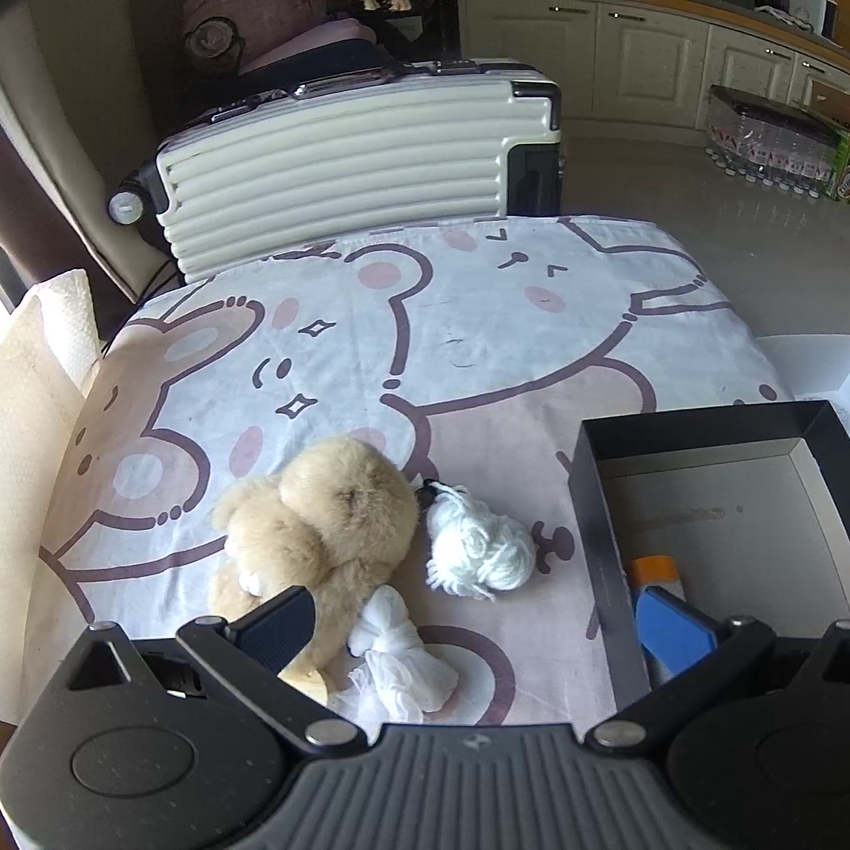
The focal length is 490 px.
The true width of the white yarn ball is 5.9 cm.
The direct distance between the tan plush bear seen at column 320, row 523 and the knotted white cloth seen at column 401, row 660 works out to 8.5 cm.
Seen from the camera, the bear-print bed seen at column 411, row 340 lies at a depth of 42.2 cm.
